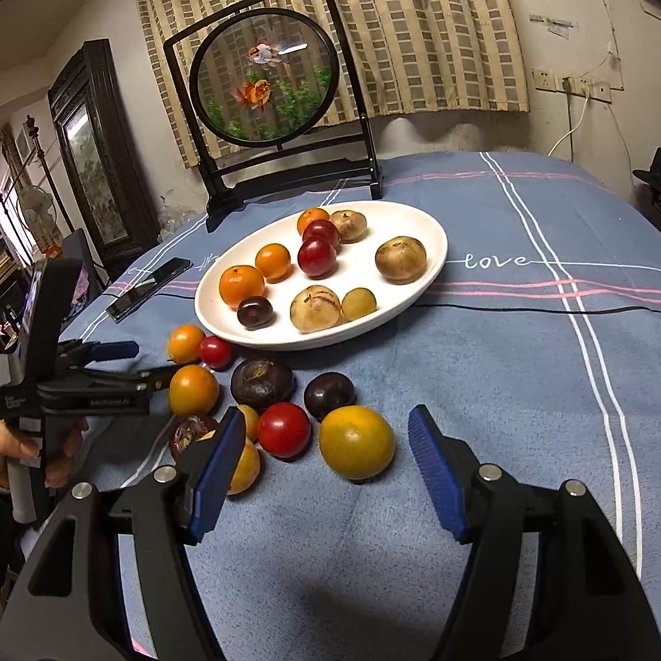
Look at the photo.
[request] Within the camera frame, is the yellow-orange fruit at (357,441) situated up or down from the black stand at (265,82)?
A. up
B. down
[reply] B. down
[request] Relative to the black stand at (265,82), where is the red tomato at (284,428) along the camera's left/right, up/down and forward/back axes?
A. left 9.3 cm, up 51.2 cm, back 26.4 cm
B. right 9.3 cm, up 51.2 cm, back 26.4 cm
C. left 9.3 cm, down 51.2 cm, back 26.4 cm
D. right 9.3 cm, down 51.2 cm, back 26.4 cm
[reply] D. right 9.3 cm, down 51.2 cm, back 26.4 cm
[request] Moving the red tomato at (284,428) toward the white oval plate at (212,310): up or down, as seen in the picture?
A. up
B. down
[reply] A. up
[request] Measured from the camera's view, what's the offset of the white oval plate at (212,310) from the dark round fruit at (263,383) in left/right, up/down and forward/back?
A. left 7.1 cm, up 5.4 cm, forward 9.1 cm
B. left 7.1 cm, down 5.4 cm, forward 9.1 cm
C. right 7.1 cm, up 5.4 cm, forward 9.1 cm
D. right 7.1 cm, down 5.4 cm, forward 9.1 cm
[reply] A. left 7.1 cm, up 5.4 cm, forward 9.1 cm
